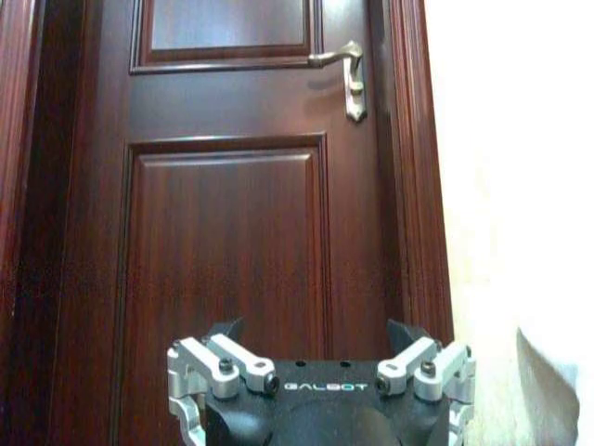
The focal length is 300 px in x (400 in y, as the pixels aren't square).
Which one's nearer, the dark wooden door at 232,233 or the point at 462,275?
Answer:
point at 462,275
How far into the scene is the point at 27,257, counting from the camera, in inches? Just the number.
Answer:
21
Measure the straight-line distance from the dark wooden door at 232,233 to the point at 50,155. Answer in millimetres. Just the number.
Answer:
375
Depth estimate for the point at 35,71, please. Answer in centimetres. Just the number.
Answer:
58
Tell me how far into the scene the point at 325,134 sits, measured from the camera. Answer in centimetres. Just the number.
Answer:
67
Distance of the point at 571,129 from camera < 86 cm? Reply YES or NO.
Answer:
YES
